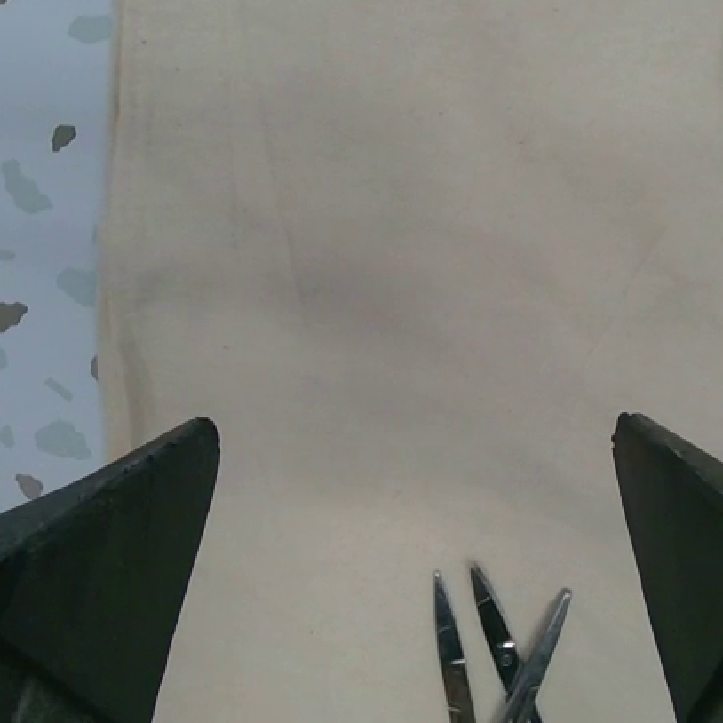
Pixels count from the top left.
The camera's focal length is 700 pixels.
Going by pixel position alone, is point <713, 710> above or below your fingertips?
below
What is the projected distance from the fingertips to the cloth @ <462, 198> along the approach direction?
9.9 centimetres
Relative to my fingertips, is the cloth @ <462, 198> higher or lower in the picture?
higher
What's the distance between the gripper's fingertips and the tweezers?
18.6 centimetres
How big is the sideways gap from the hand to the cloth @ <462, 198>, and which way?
1.1 centimetres to the right
